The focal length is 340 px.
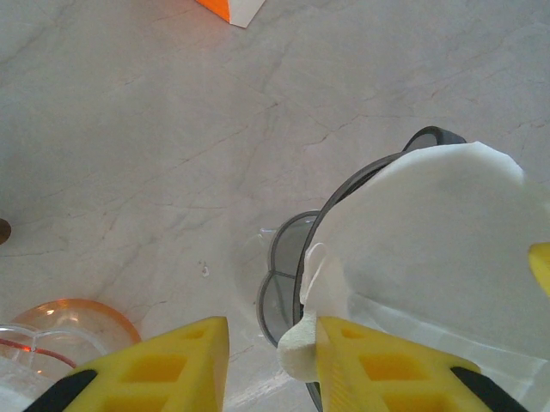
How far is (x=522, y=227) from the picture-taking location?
0.375ft

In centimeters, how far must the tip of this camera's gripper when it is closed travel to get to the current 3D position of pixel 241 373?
19.8

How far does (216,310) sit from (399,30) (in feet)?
1.103

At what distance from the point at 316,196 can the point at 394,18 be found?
0.721 ft

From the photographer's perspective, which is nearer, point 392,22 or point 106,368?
point 106,368

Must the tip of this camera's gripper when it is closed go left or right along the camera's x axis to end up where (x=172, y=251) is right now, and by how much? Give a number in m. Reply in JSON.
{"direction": "left", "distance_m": 0.078}

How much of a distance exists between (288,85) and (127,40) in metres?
0.144

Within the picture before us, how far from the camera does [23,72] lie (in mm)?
259

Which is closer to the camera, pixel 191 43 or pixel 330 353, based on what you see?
pixel 330 353

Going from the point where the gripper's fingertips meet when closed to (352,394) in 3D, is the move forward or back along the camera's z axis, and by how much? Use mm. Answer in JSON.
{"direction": "back", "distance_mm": 36}

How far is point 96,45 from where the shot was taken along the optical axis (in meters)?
0.276

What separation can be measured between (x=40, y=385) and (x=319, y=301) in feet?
0.270

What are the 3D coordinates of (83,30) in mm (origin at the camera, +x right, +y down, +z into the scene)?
(-154, -146, 275)

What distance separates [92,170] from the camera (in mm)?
261

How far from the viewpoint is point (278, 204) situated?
0.293 meters

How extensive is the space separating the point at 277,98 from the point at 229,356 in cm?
22.5

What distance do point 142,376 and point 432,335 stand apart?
0.379 feet

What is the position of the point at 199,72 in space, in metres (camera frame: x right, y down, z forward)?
(-0.061, -0.118, 0.294)

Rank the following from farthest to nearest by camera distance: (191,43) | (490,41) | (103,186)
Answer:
(490,41) → (191,43) → (103,186)

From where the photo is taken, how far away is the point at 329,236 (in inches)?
3.76

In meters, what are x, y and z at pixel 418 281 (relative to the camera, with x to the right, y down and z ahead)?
(0.060, 0.030, 0.137)

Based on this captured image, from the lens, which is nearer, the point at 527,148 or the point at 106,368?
the point at 106,368

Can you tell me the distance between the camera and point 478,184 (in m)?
0.112

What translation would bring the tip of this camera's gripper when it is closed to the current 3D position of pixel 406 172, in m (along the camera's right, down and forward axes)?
(0.040, -0.045, 0.008)

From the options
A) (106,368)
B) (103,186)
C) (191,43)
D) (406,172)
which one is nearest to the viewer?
(106,368)

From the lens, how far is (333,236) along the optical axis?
96mm

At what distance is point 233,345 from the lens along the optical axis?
266mm
